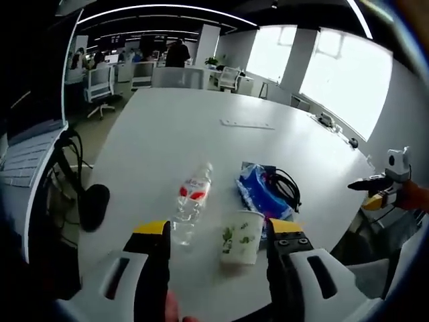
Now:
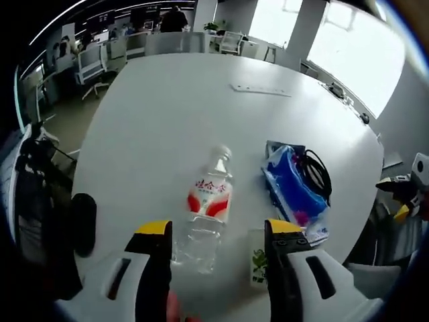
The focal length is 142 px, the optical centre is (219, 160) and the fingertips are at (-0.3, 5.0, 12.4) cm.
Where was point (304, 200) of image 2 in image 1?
[269, 204]
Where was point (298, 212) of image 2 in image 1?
[265, 213]
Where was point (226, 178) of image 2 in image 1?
[206, 179]
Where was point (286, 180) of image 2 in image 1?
[255, 190]
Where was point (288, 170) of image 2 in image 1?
[256, 181]
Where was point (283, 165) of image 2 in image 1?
[252, 178]
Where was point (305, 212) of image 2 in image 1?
[271, 213]
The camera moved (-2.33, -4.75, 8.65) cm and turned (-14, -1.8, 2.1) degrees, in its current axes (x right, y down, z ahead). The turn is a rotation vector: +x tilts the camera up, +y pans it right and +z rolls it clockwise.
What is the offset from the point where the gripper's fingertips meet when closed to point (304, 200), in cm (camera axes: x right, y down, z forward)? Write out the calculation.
Match in image 1: (269, 204)
Lens distortion: too large to triangulate
Depth ~ 18.7 cm
Right of the camera ~ 13.4 cm
Down from the camera ~ 6.4 cm
Offset = (right, down, depth) - fingertips = (13.4, 6.4, 18.7) - (-0.3, 5.0, 12.4) = (13.7, 1.4, 6.3) cm
Between the fingers? no
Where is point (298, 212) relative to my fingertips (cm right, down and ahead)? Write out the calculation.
Match in image 1: (265, 213)
Lens distortion: too large to triangulate
Depth ~ 18.8 cm
Right of the camera ~ 12.6 cm
Down from the camera ~ 8.2 cm
Offset = (right, down, depth) - fingertips = (12.6, 8.2, 18.8) - (-0.3, 5.0, 12.4) = (12.9, 3.2, 6.4) cm
Between the fingers? no
